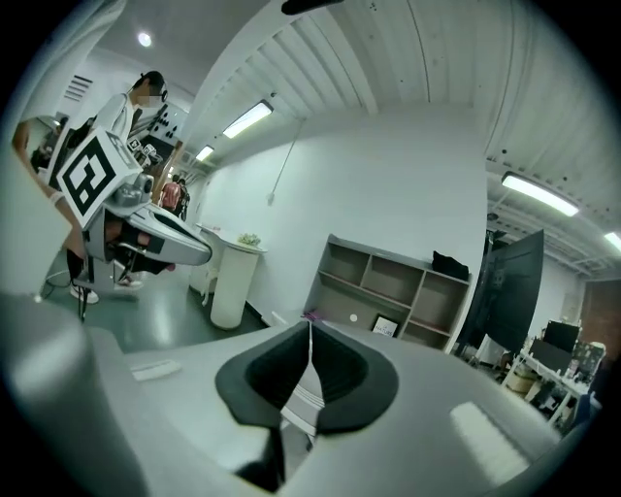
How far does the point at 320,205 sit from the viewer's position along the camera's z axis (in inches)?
48.88

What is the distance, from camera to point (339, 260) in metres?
1.049

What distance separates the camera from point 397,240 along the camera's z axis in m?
0.862

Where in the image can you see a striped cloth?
(302, 408)

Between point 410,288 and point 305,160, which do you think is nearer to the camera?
point 410,288

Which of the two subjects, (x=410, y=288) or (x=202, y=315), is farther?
(x=202, y=315)

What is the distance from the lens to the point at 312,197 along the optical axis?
1309 mm

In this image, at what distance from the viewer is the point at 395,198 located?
2.968 ft

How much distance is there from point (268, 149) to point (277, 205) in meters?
1.232

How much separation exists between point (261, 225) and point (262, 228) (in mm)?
45

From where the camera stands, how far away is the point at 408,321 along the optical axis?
64.7cm

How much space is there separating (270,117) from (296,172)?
1380mm

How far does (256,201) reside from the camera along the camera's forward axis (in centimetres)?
184.0

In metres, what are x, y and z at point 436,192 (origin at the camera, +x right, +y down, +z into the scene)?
(0.828, -0.371, 0.756)

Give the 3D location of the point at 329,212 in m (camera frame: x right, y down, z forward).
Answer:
(0.157, -0.304, 1.181)

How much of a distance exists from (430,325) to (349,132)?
67.74 inches

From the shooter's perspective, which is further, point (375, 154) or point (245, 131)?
point (245, 131)

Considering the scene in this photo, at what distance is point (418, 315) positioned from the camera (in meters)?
0.708
